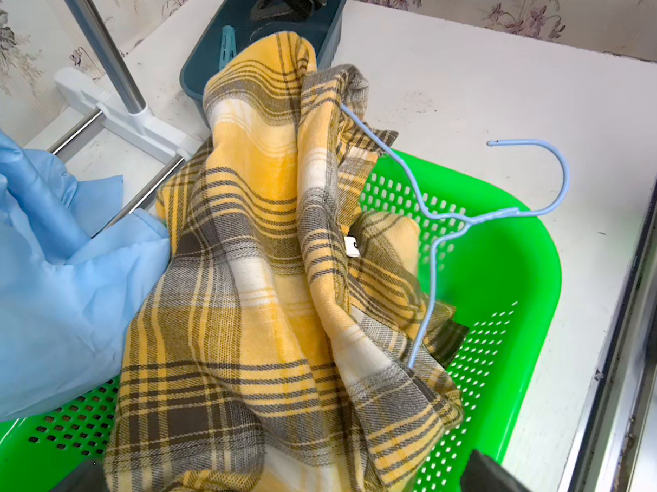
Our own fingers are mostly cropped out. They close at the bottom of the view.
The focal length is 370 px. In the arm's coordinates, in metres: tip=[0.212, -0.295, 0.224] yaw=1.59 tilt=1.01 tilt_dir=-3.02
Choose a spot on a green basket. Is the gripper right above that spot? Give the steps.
Green basket: at (500, 266)
Where the gripper would land: (321, 487)
Error right in the picture ≈ 0.134 m
Error up in the picture ≈ 0.129 m
Picture right, in the arm's axes = (cos(yaw), sin(yaw)) = (cos(1.59), sin(1.59)) = (-0.019, 1.000)
Picture up, in the arm's axes = (-sin(yaw), cos(yaw)) = (-1.000, -0.019)
Move = error right × picture right + error up × picture up = 0.134 × (-0.019, 1.000) + 0.129 × (-1.000, -0.019) = (-0.132, 0.132) m
Goal = tip + move = (0.212, -0.295) + (-0.132, 0.132) = (0.080, -0.163) m
Length of the move = √((-0.132)² + 0.132²) = 0.187 m
Lined up (within 0.02 m)? 0.187 ≥ 0.02, so no
